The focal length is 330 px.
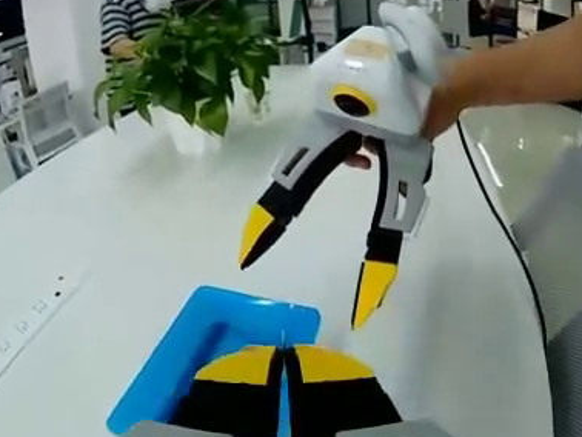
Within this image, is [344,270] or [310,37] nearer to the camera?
[344,270]

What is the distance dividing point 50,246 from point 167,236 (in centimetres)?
23.3

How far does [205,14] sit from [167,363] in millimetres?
640

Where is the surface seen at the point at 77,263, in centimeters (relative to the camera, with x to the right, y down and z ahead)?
(-32.0, 7.3, 41.2)

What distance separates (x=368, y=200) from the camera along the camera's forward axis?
0.499 metres

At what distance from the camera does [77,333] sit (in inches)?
12.16

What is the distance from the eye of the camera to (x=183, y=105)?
0.554 meters

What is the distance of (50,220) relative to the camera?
20.38 inches

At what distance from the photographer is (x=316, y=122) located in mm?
233

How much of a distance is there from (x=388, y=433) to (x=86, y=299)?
41.7cm

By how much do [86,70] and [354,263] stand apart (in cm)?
299.0

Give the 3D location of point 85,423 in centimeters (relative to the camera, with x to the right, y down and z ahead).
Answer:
(-19.2, 20.0, 21.7)

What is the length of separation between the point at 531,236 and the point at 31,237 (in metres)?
0.845

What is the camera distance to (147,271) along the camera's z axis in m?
0.399

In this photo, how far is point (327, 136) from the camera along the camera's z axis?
0.751ft

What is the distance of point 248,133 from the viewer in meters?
0.793

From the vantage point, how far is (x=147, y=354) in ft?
0.962

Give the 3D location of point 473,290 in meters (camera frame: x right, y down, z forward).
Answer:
(0.211, 0.085, 0.329)

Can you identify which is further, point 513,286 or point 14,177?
point 14,177

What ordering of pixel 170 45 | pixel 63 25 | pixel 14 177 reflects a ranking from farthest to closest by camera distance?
1. pixel 63 25
2. pixel 14 177
3. pixel 170 45

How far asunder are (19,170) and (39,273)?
232.6 cm

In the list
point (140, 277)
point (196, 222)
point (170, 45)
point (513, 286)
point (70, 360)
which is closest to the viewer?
point (70, 360)

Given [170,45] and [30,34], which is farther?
[30,34]
